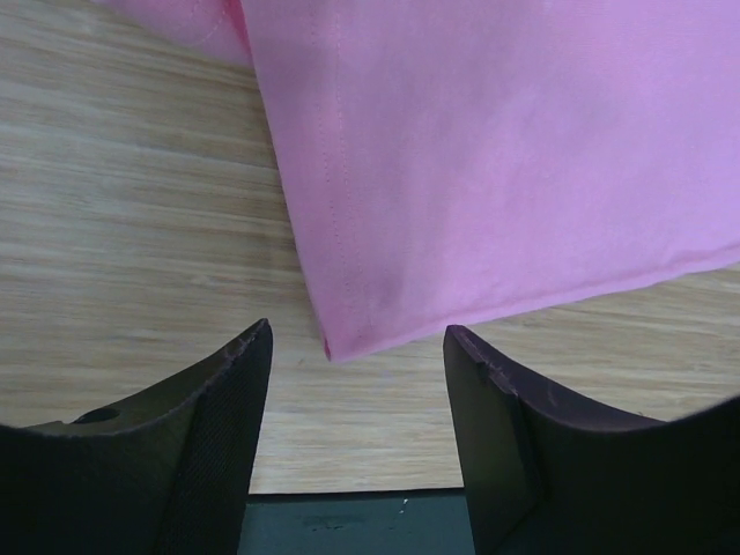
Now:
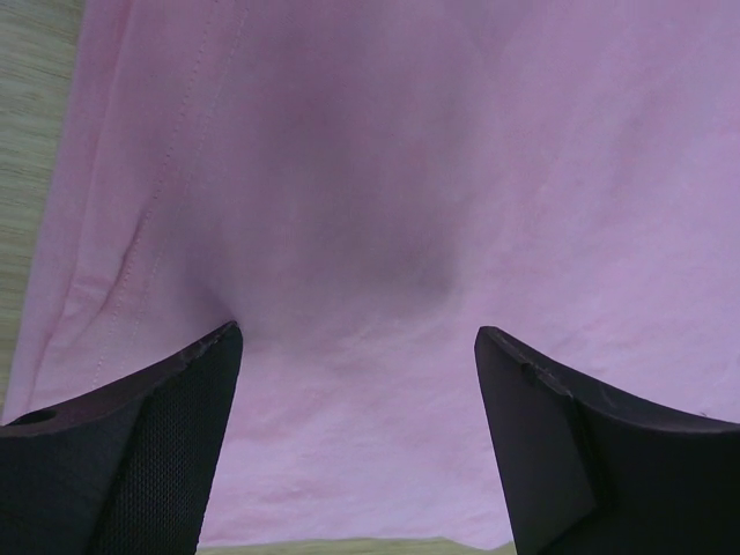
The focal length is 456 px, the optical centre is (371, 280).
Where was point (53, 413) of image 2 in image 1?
on the gripper
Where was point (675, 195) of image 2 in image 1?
out of view
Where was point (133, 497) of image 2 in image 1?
on the gripper
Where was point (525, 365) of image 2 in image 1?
on the gripper
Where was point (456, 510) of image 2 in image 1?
hidden
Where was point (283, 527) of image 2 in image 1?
hidden
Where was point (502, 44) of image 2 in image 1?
out of view
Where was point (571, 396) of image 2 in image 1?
on the gripper
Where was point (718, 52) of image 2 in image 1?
out of view
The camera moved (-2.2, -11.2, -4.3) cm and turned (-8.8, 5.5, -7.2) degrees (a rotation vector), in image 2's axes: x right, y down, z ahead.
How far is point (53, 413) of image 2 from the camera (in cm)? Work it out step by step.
Match in image 1: it moves with the camera, so can't triangulate
Estimated depth ~ 7.7 cm
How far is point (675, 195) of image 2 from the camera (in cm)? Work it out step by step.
Match in image 1: out of view, so can't triangulate
Estimated depth ~ 17.0 cm
